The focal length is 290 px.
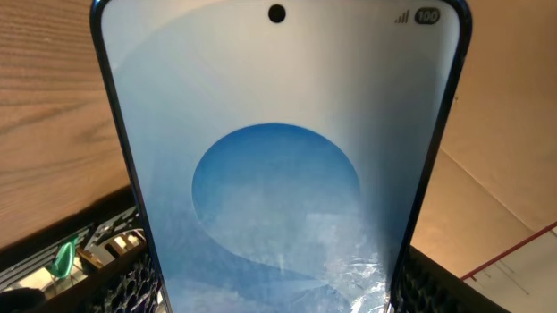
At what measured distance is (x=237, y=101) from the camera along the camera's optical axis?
63mm

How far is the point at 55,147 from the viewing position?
0.242 metres

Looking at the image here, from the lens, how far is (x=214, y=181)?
0.236 feet

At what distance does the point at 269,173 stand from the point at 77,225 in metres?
0.398

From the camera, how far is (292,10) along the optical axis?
55 mm

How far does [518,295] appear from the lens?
2.902 meters

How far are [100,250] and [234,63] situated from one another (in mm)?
462

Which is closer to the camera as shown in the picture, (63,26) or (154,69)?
(154,69)

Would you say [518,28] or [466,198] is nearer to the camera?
[518,28]

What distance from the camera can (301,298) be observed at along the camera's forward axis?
0.087 m

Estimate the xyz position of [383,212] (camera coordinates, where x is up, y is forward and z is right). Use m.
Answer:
(-0.014, 0.074, 0.027)

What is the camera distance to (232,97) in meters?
0.063

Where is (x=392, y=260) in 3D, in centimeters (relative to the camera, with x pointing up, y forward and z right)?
(-2.9, 8.0, 3.2)

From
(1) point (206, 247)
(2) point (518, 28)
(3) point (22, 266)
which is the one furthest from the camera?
(2) point (518, 28)

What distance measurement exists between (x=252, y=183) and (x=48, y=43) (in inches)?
6.94

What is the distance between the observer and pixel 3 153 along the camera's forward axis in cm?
20.3

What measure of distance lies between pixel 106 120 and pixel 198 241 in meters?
0.244

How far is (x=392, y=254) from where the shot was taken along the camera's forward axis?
79mm

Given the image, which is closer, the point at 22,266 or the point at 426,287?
the point at 426,287

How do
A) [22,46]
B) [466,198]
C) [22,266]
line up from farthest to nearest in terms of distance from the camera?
1. [466,198]
2. [22,266]
3. [22,46]

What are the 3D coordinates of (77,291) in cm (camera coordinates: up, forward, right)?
(-2.9, 6.2, -4.3)

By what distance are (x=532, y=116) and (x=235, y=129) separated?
93.5 centimetres

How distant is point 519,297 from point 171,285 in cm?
397.6
